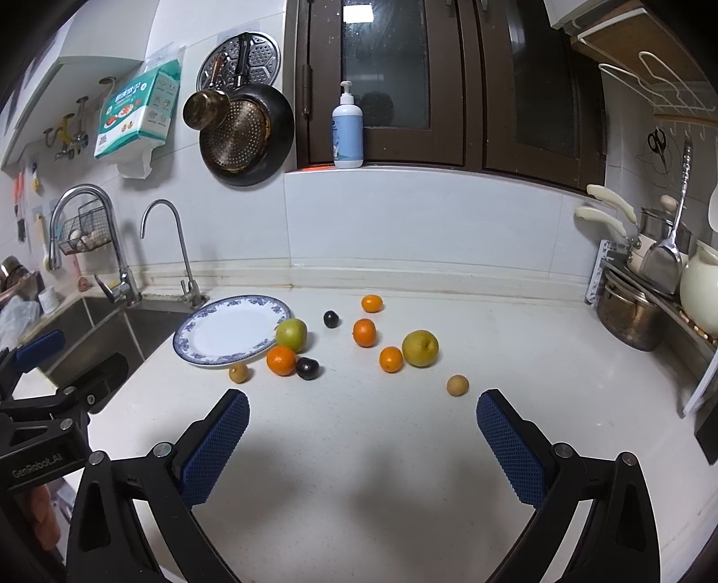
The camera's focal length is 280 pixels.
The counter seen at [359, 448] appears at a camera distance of 256 mm.
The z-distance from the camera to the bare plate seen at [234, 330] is 440 mm.
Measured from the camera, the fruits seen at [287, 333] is 374 mm away.
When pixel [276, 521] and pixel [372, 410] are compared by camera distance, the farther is pixel [372, 410].
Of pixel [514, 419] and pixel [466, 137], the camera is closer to pixel [514, 419].
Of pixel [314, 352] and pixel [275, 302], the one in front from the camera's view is pixel [314, 352].
